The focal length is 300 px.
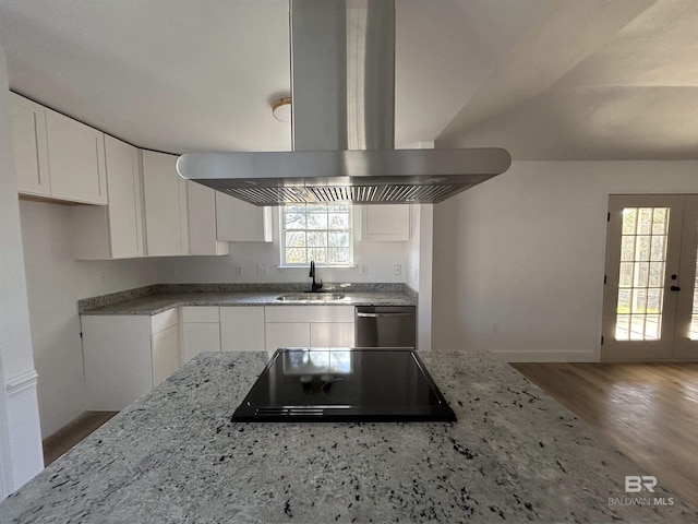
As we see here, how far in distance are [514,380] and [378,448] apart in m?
0.74

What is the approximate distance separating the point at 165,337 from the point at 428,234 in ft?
8.81

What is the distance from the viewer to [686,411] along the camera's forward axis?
2.65 m

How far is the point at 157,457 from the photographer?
0.83 meters

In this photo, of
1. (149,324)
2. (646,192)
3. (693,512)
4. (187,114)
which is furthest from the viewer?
(646,192)

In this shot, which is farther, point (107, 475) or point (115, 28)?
point (115, 28)

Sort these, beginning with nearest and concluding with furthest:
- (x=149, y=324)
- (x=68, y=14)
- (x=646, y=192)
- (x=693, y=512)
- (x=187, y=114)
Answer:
(x=693, y=512) < (x=68, y=14) < (x=187, y=114) < (x=149, y=324) < (x=646, y=192)

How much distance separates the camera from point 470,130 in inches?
120

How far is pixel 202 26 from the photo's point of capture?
134cm

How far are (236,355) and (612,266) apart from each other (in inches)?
168

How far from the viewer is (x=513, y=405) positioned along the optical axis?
3.53 feet

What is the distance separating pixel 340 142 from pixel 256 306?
231cm

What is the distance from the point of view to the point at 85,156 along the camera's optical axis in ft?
7.54

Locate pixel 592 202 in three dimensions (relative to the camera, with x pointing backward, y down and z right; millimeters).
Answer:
(-3553, -703, 2882)

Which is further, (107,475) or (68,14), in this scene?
(68,14)

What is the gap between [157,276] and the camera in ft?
11.9

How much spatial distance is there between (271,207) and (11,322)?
2.36 metres

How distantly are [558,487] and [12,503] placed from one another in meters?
1.27

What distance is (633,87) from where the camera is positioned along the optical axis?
2.55 meters

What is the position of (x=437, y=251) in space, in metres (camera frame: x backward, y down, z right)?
(-3.57, -0.12, 1.06)

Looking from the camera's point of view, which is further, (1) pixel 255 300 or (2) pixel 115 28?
(1) pixel 255 300

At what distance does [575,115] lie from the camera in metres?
2.86

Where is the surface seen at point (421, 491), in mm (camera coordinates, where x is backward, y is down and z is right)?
(-711, 544, 172)
